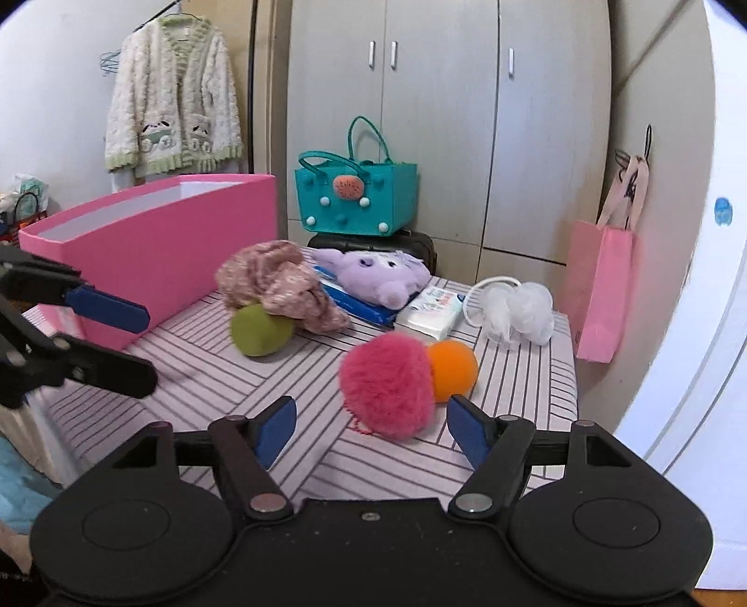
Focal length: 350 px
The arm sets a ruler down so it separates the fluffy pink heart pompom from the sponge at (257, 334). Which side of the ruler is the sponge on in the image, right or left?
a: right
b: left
b

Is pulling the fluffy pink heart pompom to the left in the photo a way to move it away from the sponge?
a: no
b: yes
a

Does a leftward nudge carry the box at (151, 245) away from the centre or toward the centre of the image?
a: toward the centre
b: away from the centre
b

